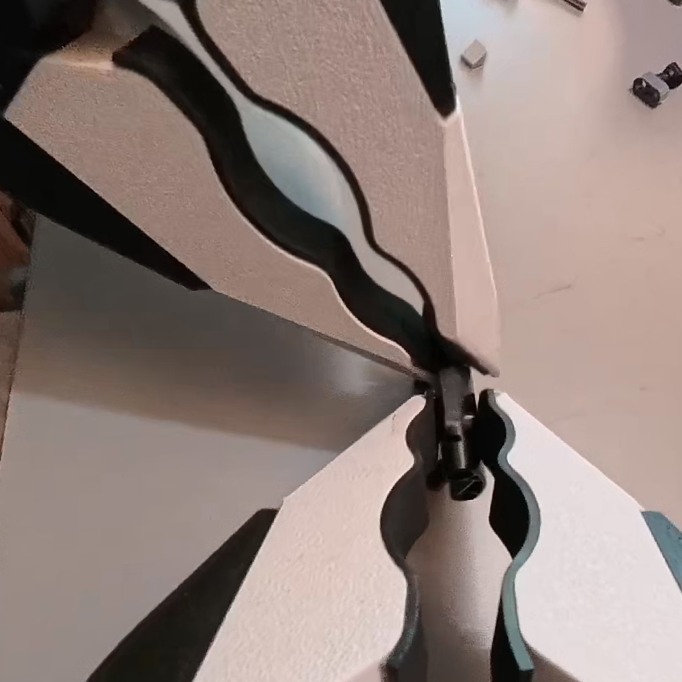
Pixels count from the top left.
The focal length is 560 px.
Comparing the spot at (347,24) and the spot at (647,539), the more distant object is the spot at (347,24).
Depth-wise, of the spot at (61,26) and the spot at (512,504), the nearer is the spot at (512,504).
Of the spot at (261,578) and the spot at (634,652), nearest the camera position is the spot at (634,652).
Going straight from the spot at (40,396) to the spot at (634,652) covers 0.16 m.
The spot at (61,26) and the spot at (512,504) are 0.11 m apart.
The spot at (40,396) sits 0.17 m from the camera.
